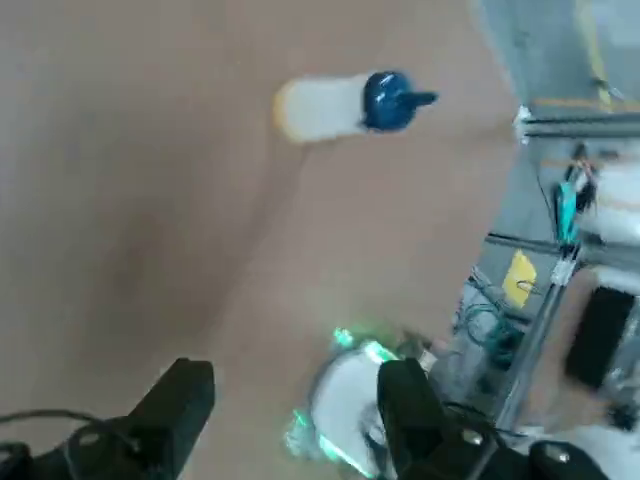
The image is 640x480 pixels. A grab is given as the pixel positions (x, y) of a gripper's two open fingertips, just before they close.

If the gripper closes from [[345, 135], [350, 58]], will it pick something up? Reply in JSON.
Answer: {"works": false, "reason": "misses"}

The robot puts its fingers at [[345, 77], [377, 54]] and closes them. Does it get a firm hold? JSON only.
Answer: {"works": false, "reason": "slips"}

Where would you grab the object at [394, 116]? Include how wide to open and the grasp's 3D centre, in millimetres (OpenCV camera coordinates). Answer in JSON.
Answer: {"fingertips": [[404, 141], [410, 67]], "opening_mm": 64, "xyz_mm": [76, -126, 349]}

